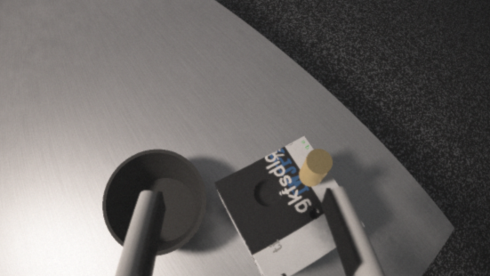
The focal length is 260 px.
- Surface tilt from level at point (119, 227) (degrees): 73
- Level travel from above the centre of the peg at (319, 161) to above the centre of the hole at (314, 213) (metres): 0.030
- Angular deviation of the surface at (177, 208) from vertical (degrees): 90
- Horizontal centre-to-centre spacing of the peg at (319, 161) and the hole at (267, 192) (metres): 0.036
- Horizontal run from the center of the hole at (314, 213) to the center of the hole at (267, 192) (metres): 0.038
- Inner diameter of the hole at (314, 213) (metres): 0.008
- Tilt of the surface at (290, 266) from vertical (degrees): 90
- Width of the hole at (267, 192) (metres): 0.021
